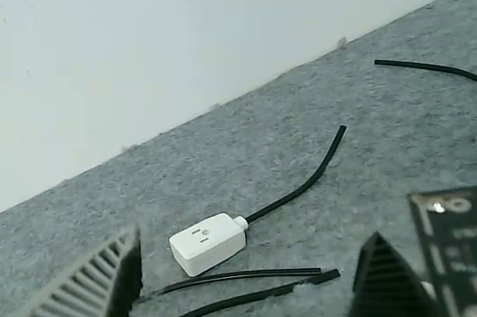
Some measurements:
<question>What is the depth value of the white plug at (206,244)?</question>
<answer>29.1 cm.</answer>
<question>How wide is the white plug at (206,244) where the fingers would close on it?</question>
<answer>3.3 cm.</answer>
